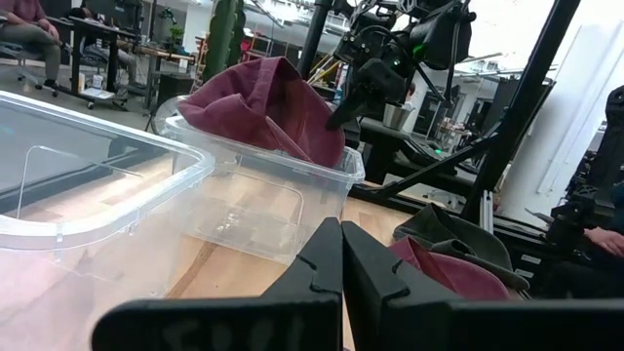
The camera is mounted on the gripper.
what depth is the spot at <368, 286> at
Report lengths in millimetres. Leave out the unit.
70
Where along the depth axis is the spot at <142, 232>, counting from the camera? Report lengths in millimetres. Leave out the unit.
258
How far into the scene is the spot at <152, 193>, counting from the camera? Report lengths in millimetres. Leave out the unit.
231
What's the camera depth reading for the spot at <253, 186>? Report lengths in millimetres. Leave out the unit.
411
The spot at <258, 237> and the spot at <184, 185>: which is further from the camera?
spot at <258, 237>
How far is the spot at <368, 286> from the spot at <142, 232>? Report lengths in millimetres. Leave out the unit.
243
